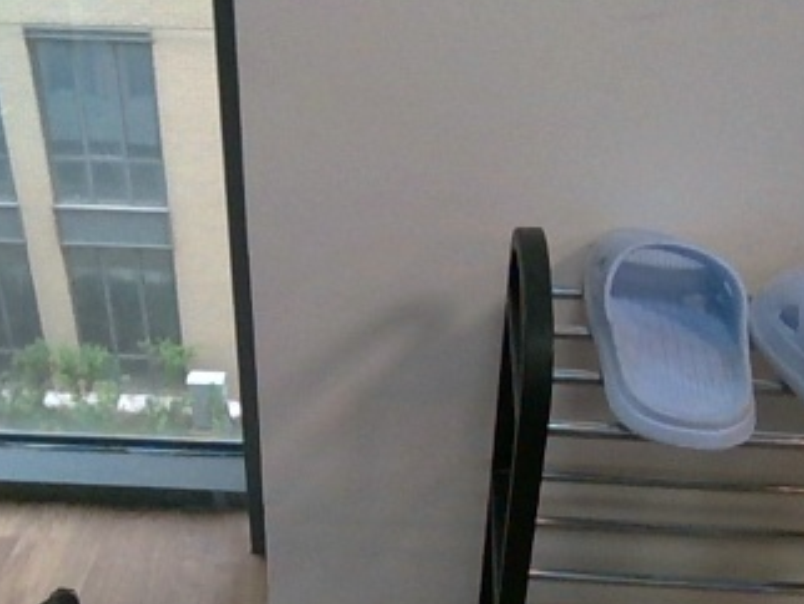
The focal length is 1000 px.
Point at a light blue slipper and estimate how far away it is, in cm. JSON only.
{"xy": [667, 305], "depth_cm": 60.4}
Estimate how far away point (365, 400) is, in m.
0.749
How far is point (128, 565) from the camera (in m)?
1.208
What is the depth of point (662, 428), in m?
0.517
